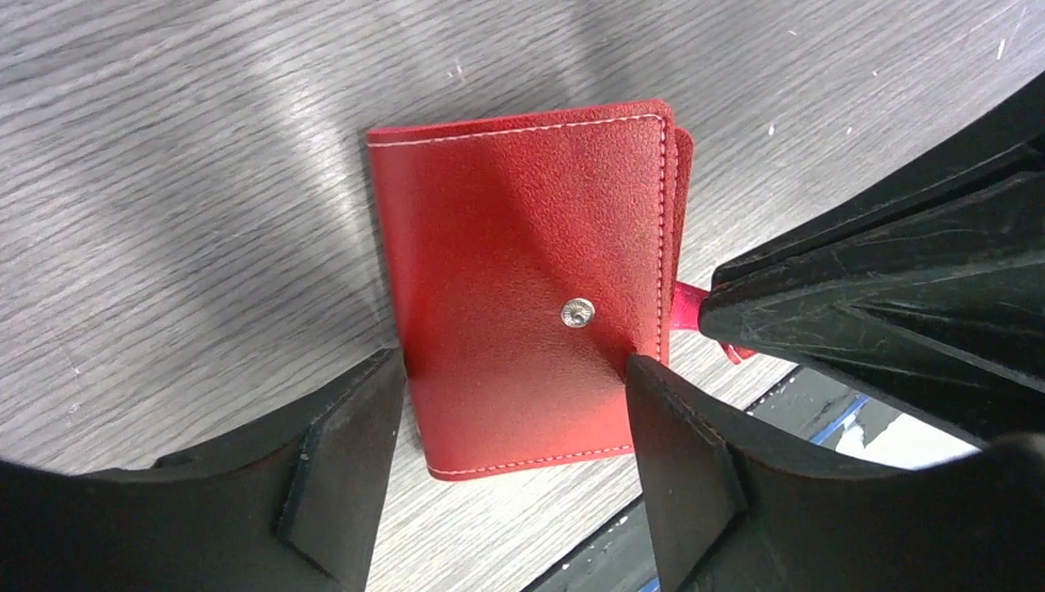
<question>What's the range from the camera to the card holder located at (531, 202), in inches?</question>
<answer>It's 5.0 in away.</answer>
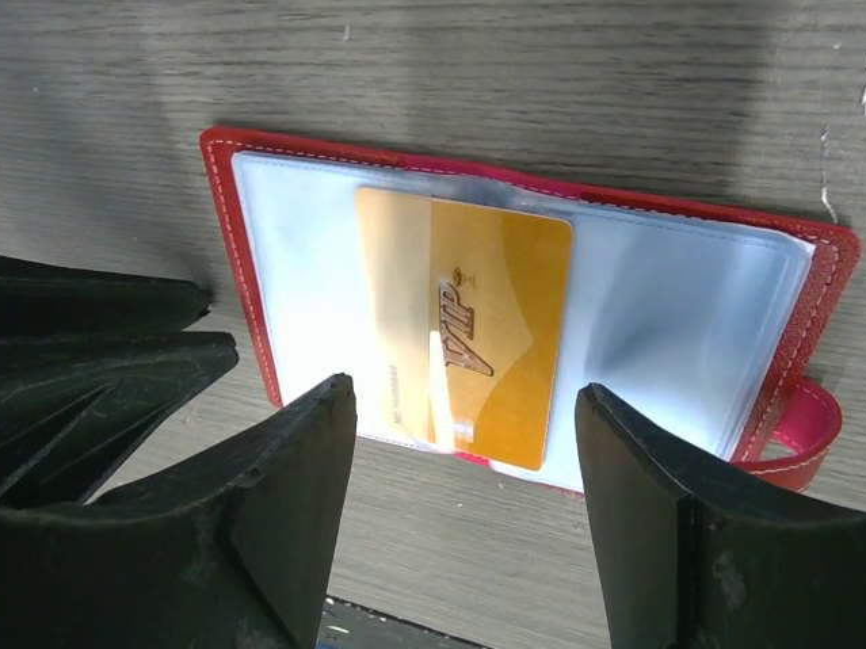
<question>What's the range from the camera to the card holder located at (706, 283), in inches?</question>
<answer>It's 5.2 in away.</answer>
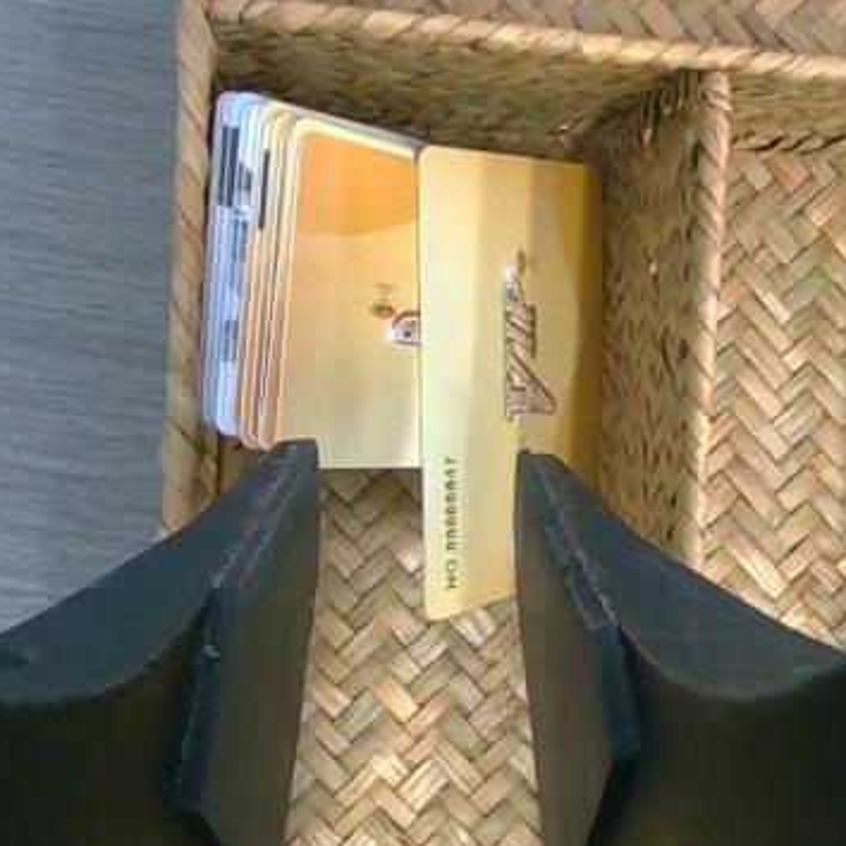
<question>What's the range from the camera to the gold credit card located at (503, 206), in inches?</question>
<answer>It's 7.3 in away.</answer>
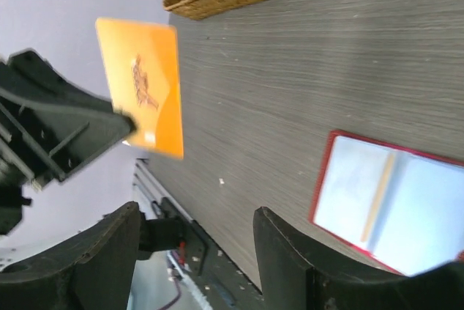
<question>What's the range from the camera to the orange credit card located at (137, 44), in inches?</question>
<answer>It's 7.0 in away.</answer>
